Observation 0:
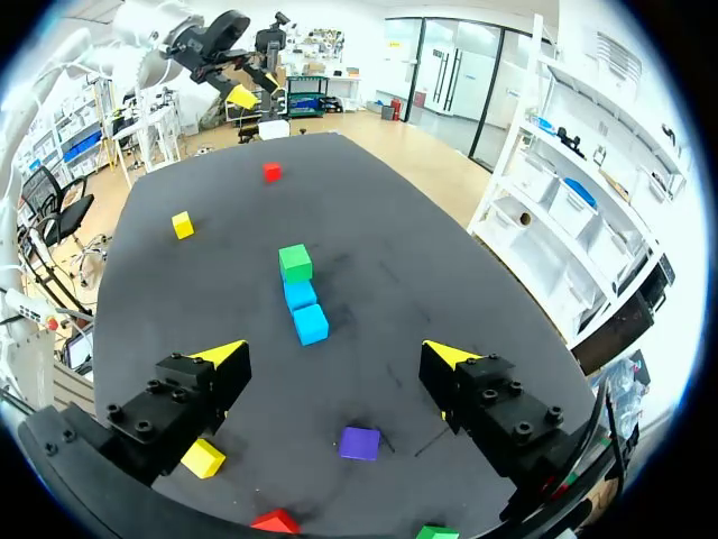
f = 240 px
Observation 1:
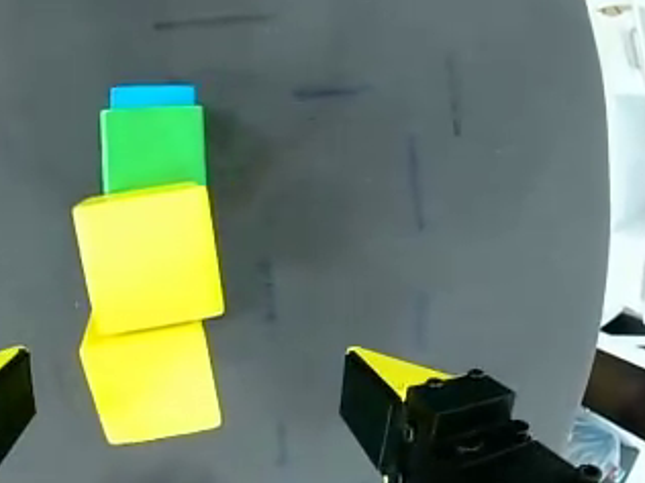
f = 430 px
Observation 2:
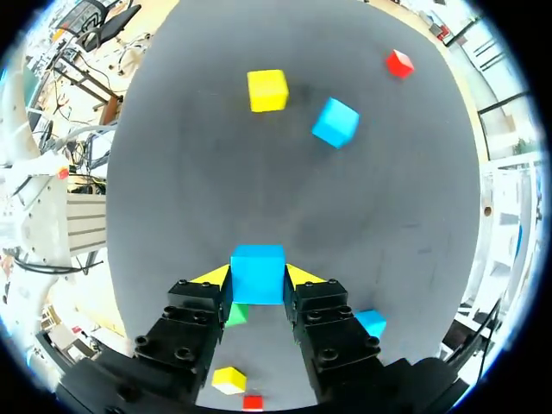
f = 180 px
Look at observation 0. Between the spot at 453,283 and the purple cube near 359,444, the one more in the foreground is the purple cube near 359,444.
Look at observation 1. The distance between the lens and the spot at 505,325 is 25.7 cm.
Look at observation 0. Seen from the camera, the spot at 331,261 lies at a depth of 33.7 cm.
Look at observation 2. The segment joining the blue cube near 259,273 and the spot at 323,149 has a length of 12.6 cm.
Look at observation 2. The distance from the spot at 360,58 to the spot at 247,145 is 20.0 cm.
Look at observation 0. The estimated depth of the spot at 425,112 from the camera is 332.1 cm.
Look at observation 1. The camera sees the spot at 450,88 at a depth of 21.2 cm.
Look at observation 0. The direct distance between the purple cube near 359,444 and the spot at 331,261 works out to 24.0 cm.
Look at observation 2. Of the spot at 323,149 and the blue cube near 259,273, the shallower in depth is the blue cube near 259,273.
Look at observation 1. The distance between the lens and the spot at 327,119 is 18.9 cm.
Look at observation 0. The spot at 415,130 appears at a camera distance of 340.1 cm.
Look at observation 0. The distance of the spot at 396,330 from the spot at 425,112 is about 425.0 cm.
